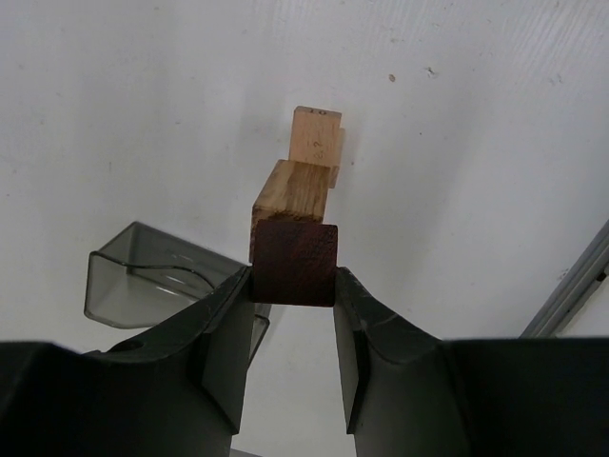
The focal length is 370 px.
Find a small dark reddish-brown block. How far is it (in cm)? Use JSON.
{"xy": [295, 252], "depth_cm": 12.9}
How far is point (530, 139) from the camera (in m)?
0.278
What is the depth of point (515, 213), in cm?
30.9
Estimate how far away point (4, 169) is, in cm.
34.5
